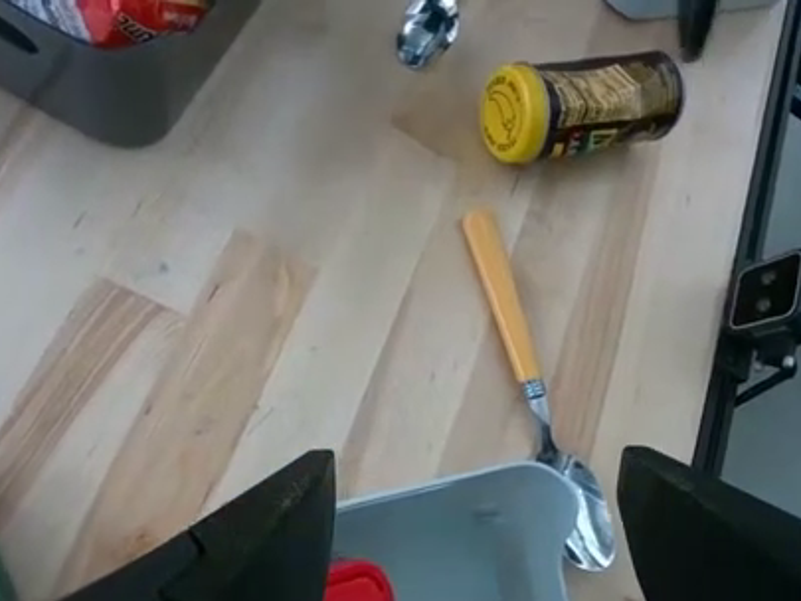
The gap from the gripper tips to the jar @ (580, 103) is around 27.3 centimeters.
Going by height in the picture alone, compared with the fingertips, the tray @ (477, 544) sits lower.
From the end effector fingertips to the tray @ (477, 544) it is 20.6 centimeters.
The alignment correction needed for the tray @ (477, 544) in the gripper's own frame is 1.5 centimeters to the right and 13.0 centimeters down.
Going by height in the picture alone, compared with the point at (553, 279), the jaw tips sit lower.
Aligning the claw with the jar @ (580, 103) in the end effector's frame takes 6.9 centimeters to the right and 6.8 centimeters up.
